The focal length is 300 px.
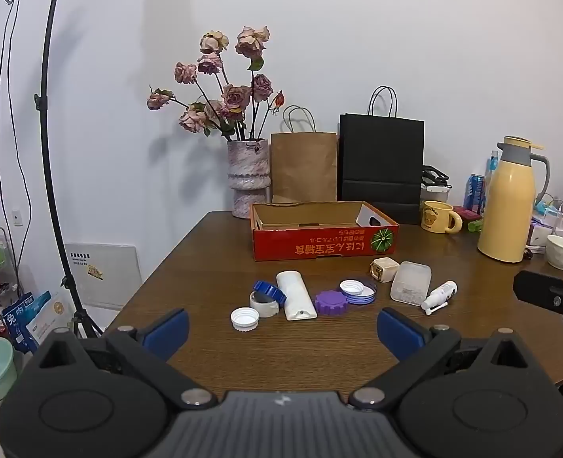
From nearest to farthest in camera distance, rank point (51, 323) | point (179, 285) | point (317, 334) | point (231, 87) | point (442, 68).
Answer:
point (317, 334) → point (179, 285) → point (231, 87) → point (442, 68) → point (51, 323)

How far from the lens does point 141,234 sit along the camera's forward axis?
107.8 cm

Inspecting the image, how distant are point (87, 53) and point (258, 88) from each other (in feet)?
2.665

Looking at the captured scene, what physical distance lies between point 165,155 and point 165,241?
0.331 m

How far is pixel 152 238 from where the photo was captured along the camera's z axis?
108.0 centimetres

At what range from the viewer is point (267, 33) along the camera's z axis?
0.579m

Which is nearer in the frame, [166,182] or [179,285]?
[179,285]

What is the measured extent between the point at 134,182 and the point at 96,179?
0.629 ft

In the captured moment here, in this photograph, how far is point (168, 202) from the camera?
3.377 ft

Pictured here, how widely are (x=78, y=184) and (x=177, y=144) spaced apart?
1.676ft

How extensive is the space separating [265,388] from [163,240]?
903mm

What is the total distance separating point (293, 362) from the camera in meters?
0.344

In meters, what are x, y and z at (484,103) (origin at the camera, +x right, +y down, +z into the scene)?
(0.742, -0.468, 0.825)

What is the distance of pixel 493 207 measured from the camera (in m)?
0.602

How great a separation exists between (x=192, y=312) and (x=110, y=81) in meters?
0.965

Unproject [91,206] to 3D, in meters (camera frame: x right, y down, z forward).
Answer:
(-0.800, -0.099, 1.054)

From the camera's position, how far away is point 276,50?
83.6 centimetres

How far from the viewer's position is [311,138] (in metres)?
0.877

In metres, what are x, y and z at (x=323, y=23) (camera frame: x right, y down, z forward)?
(0.134, -0.676, 0.792)

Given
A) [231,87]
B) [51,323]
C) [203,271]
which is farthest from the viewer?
[51,323]

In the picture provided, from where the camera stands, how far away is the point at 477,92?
32.05 inches

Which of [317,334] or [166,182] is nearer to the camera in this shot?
[317,334]

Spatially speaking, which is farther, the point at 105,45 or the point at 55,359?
the point at 105,45
